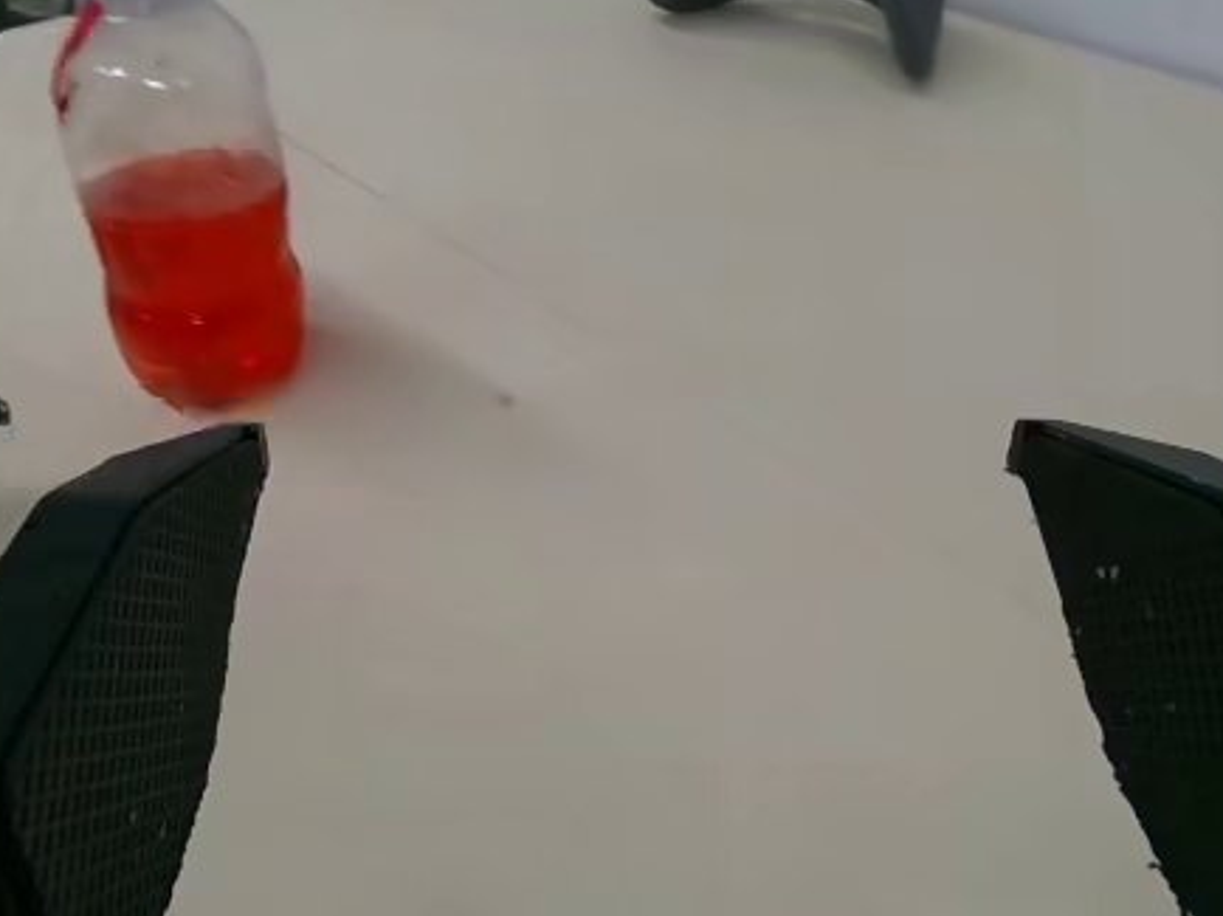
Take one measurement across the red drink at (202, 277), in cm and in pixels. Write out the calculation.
Real span ≈ 5.7 cm
Edge pixels: (109, 300), (292, 255)
Span in the image = sqrt((292 - 109)^2 + (300 - 255)^2) = 188 px
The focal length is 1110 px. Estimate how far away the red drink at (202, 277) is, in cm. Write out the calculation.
Depth = focal length * real span / span in the image = 1110 * 5.7 / 188 = 33.7 cm
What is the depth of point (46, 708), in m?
0.062
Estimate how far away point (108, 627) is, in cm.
6.9
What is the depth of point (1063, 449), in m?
0.095
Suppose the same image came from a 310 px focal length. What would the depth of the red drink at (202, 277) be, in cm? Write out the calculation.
Depth = focal length * real span / span in the image = 310 * 5.7 / 188 = 9.4 cm
